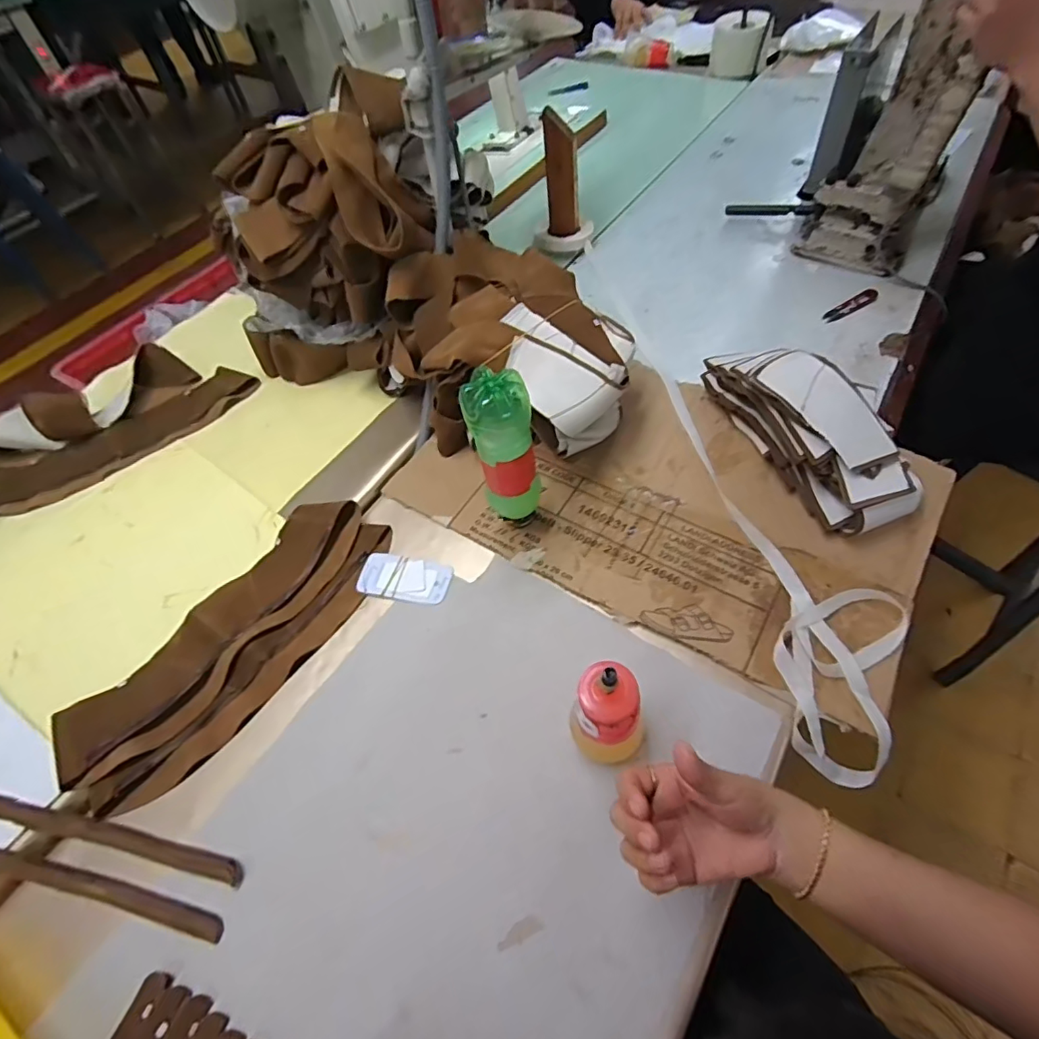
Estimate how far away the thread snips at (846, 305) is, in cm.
78.0
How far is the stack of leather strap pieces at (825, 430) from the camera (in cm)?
61.2
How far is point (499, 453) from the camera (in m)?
0.523
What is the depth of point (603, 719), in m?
0.411
